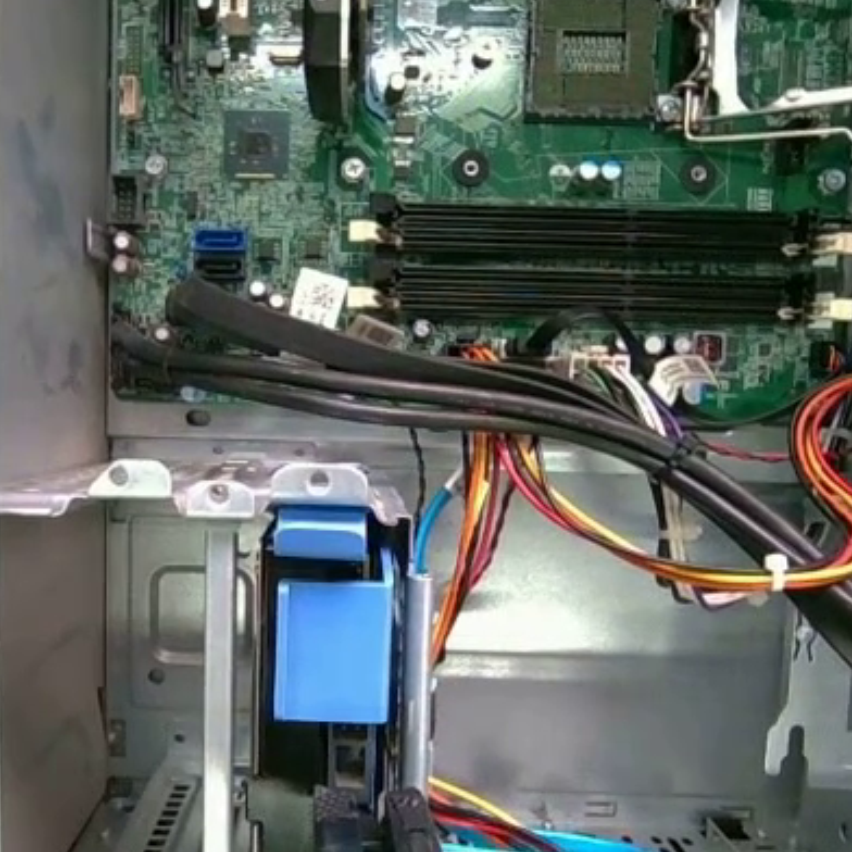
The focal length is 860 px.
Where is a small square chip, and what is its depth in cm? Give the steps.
Position in the image: (590, 70)
Opposite edges: (531, 54), (655, 54)
Apparent size = 655 − 531 = 124 px
Physical size ≈ 4.0 cm
Depth = focal length × physical size ÷ apparent size = 860 × 4.0 ÷ 124 = 27.7 cm
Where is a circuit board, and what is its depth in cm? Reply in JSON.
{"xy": [450, 16], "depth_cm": 28.1}
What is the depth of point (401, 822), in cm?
13.9
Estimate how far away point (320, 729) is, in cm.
16.2
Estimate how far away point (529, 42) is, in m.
0.28
